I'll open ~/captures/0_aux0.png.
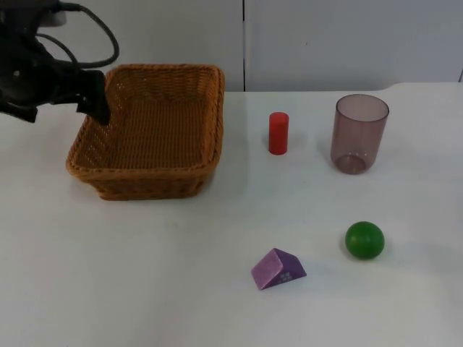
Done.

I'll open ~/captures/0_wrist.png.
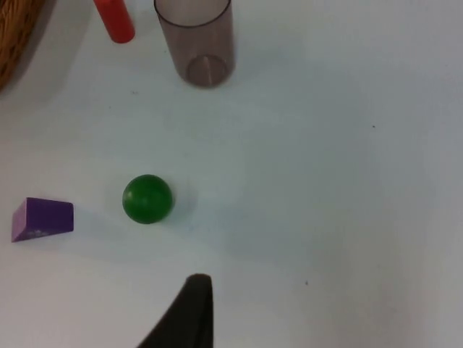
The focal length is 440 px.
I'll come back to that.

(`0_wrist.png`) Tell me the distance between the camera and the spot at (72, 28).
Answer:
About 20.5 inches.
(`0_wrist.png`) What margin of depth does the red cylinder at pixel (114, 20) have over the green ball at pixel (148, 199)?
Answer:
About 3.6 inches.
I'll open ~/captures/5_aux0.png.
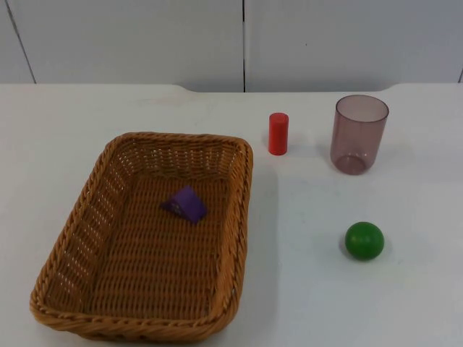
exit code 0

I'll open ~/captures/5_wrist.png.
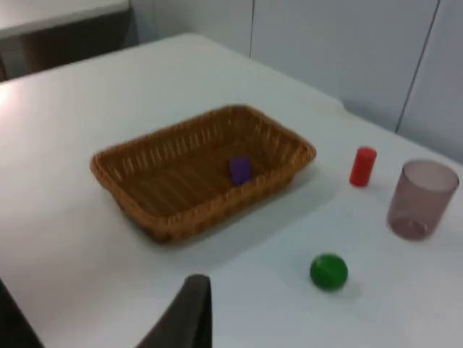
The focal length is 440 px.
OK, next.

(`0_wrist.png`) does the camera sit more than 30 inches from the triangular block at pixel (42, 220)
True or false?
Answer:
False.
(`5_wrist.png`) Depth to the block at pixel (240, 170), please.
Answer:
About 26.4 inches.
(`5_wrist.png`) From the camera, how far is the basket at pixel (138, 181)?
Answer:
About 26.6 inches.
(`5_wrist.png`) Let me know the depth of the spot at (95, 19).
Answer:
About 61.2 inches.
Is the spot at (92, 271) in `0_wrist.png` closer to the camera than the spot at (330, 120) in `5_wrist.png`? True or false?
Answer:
True.
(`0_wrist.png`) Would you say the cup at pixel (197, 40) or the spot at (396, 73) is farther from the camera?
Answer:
The spot at (396, 73).
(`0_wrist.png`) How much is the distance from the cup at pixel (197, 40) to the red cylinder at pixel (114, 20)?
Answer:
About 5.2 inches.
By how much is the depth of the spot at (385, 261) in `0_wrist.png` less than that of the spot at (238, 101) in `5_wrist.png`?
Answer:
20.6 inches.
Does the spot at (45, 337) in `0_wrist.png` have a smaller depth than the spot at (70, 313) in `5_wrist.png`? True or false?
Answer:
True.
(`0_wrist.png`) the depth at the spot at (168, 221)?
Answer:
About 16.2 inches.
